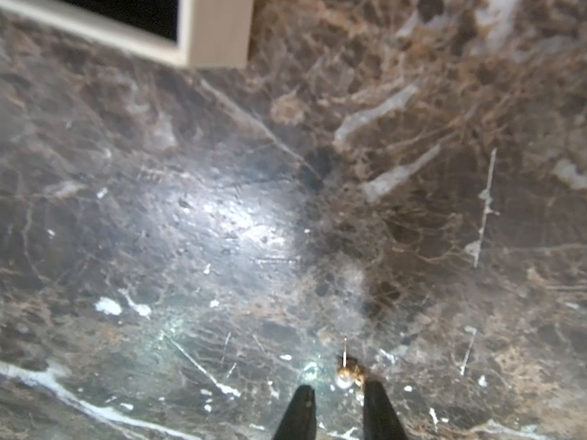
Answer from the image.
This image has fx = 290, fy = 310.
Prompt: What's the depth to the small gold earring near (348, 373)?
[a] 11.4 cm [b] 5.7 cm
Response: [a] 11.4 cm

Prompt: Would you say the spot at pixel (402, 299) or the spot at pixel (349, 106) is farther from the camera?
[a] the spot at pixel (349, 106) [b] the spot at pixel (402, 299)
Response: [b] the spot at pixel (402, 299)

Prompt: The spot at pixel (270, 30) vs the spot at pixel (547, 431): is the first one farther from the camera?
[a] Yes [b] No
Response: [b] No

Prompt: At what distance from the camera does the spot at pixel (129, 59) appear?
[a] 8.2 cm [b] 3.9 cm
Response: [a] 8.2 cm

